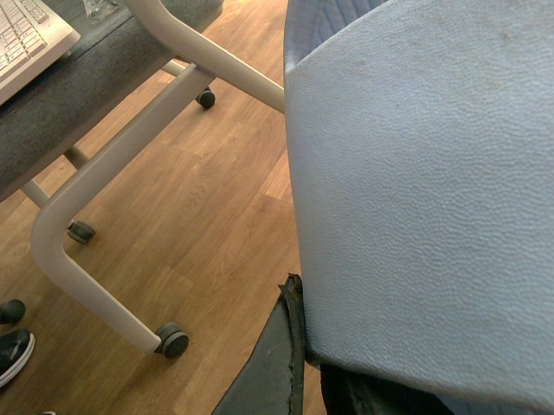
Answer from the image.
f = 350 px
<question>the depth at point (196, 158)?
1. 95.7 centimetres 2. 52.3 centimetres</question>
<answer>1. 95.7 centimetres</answer>
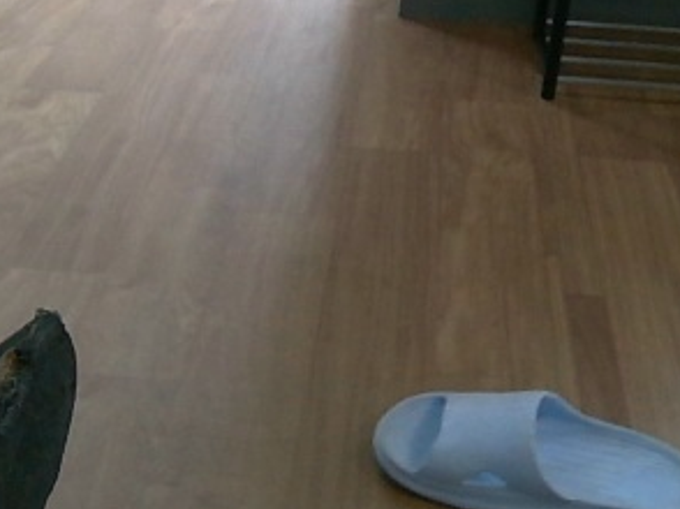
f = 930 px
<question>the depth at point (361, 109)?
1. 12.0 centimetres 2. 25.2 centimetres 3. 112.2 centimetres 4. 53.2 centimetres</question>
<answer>3. 112.2 centimetres</answer>
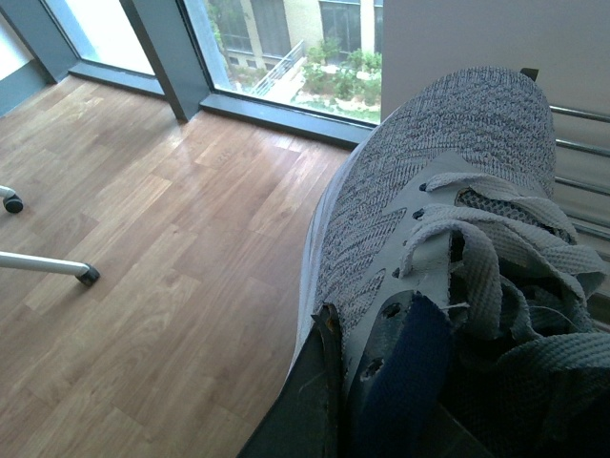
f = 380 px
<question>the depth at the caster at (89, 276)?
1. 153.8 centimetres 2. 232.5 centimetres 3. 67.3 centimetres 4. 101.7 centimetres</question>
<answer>4. 101.7 centimetres</answer>
